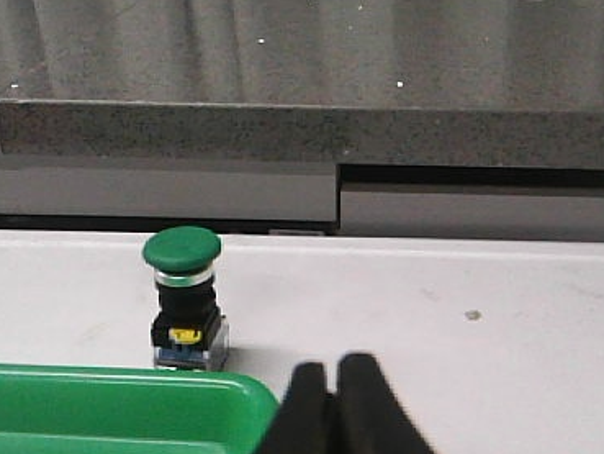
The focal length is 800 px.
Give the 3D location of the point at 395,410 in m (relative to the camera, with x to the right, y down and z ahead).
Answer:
(0.011, 0.022, 0.096)

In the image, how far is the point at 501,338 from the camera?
45.1cm

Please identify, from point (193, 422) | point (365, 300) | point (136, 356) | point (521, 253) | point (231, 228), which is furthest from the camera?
point (231, 228)

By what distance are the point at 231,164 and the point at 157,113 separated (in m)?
0.060

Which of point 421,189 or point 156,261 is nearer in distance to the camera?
point 156,261

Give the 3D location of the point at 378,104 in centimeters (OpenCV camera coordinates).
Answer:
(5.0, -7.9, 51.5)

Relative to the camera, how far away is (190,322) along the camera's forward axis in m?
0.398

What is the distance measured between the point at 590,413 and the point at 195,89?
0.320 m

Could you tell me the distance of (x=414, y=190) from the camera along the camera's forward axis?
54.8 cm

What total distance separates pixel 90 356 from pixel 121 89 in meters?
0.192

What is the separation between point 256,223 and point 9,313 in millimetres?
174

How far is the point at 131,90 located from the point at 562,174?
0.964ft

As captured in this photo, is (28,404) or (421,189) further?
(421,189)

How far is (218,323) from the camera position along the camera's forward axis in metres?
0.416

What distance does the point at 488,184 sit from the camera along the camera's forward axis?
544mm

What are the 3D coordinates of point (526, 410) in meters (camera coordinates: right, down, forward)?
(0.111, 0.090, 0.399)

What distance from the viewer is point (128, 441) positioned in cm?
38.4

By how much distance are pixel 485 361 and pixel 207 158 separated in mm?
224

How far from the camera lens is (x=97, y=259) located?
1.775ft

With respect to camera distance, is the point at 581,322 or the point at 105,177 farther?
the point at 105,177

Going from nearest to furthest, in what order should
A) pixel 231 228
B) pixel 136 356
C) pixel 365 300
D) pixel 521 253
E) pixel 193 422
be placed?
pixel 193 422
pixel 136 356
pixel 365 300
pixel 521 253
pixel 231 228

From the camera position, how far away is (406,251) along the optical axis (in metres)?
0.539

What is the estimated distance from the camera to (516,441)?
1.245 ft
